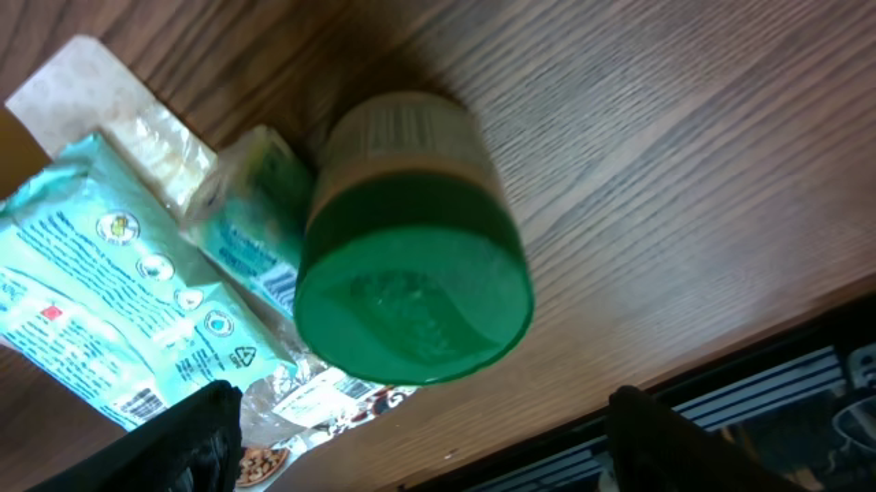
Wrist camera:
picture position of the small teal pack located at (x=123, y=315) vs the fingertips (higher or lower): Higher.
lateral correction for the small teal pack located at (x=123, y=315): Left.
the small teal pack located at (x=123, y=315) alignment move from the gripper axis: Left by 12 centimetres, then down by 3 centimetres.
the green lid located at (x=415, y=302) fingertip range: 3 centimetres.
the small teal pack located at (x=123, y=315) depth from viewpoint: 18 centimetres.
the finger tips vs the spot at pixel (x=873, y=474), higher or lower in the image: Higher.
